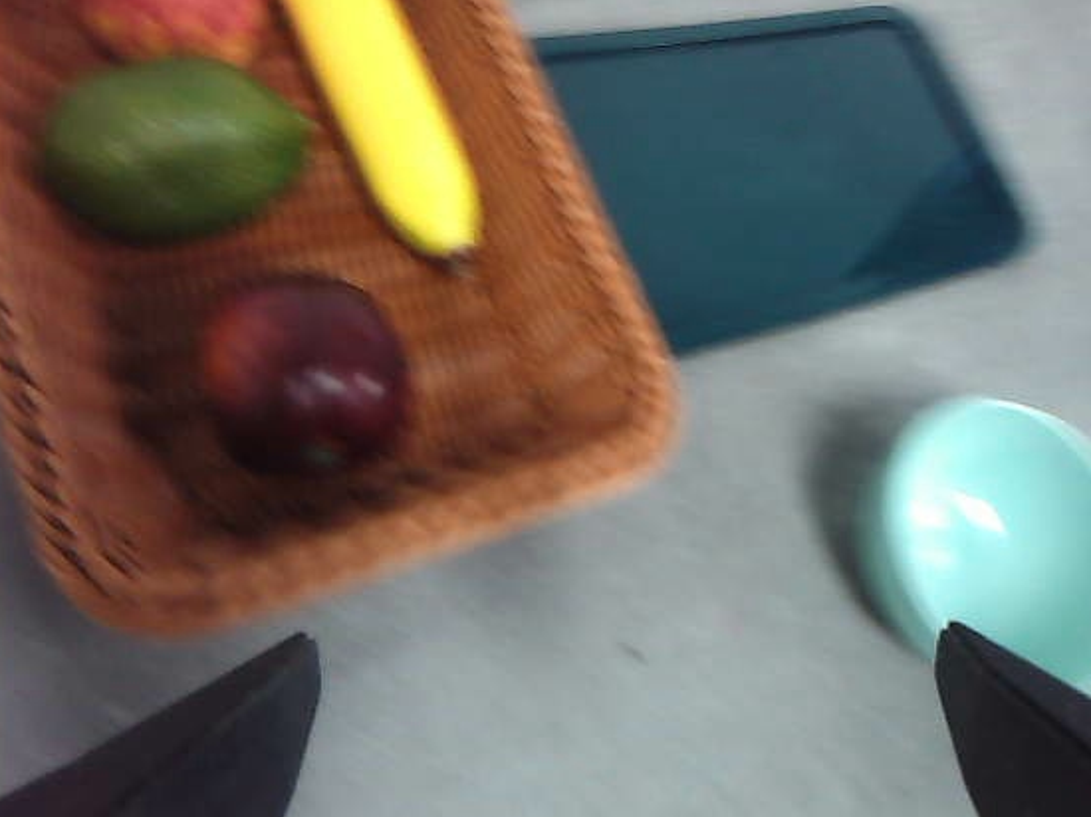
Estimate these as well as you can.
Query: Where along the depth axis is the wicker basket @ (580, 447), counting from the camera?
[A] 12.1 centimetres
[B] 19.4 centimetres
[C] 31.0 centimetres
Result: [C] 31.0 centimetres
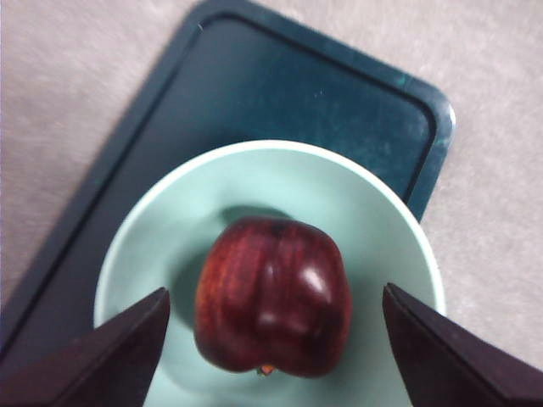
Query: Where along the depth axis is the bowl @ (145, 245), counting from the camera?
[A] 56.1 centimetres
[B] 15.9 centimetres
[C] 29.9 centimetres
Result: [B] 15.9 centimetres
